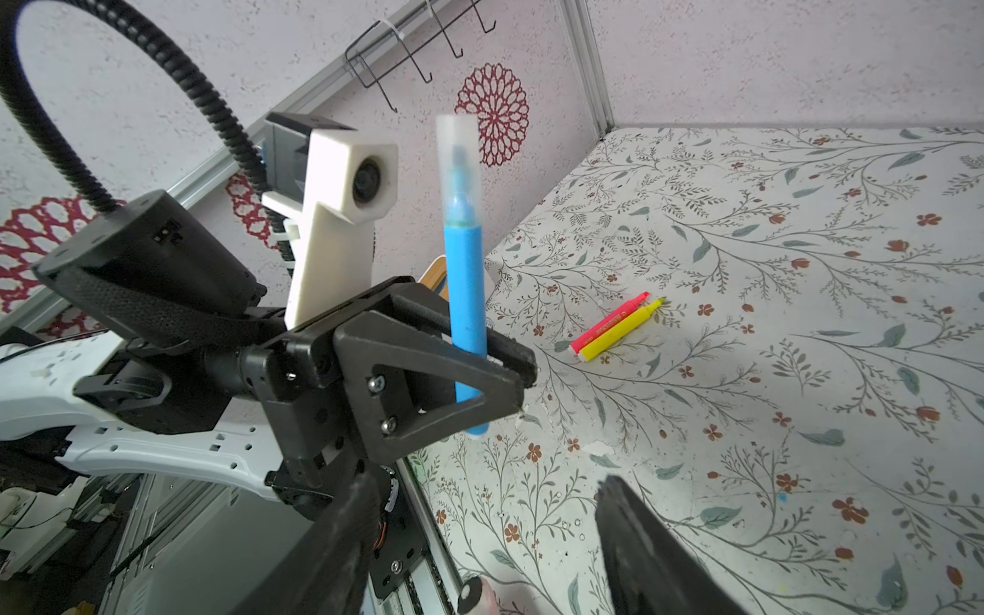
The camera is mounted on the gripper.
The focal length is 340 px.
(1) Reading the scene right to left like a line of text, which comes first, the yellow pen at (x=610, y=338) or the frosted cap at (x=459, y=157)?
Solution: the yellow pen
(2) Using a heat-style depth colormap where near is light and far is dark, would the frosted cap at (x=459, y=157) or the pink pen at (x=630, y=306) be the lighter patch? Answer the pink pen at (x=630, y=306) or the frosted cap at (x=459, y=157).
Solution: the frosted cap
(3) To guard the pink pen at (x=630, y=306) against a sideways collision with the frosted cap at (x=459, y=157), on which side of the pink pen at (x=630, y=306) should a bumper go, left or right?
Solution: left
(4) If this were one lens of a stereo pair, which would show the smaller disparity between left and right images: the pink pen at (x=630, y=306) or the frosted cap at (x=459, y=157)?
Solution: the pink pen
